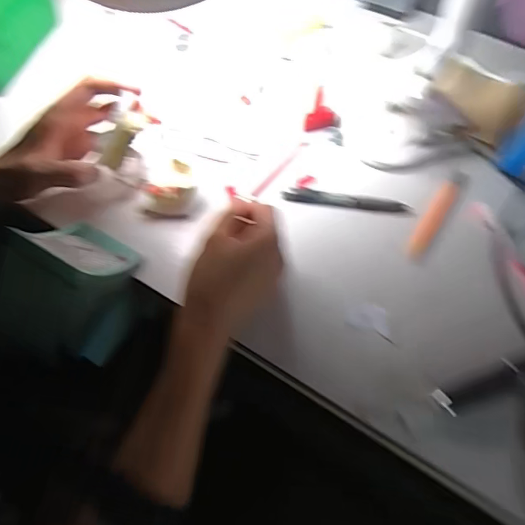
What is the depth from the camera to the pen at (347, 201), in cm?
45.9
